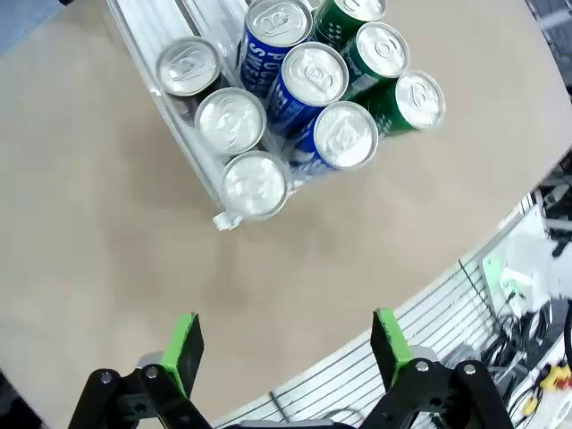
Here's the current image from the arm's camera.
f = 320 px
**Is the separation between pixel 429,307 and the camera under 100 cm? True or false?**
True

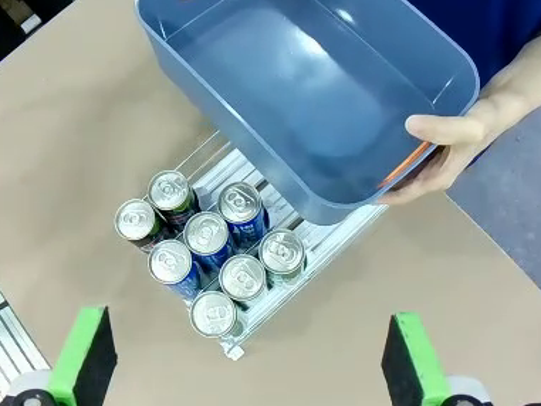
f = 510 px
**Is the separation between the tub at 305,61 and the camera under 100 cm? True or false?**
True

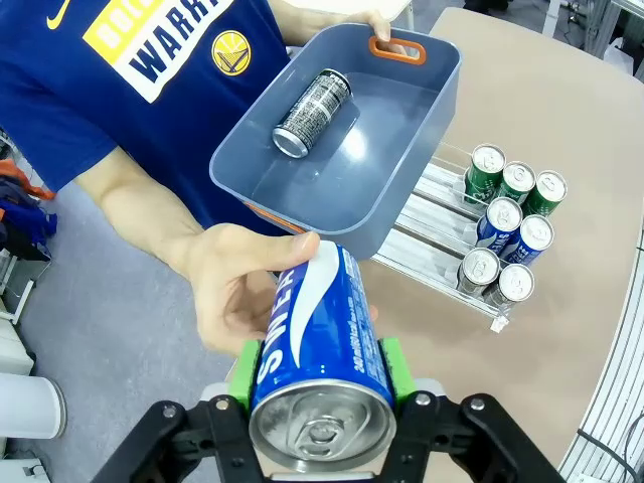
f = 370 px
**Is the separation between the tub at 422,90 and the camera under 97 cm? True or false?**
True

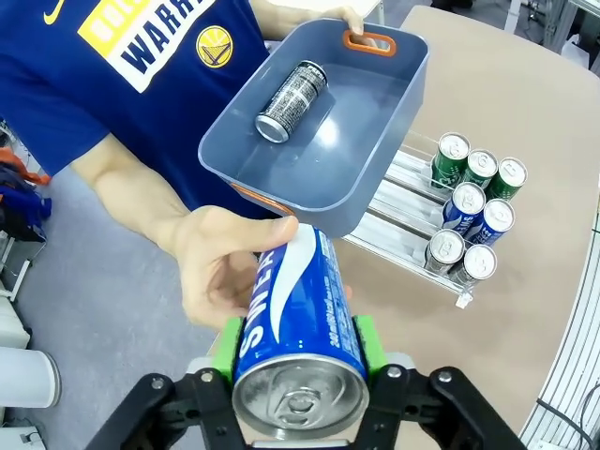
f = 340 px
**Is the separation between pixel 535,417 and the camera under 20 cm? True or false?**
False

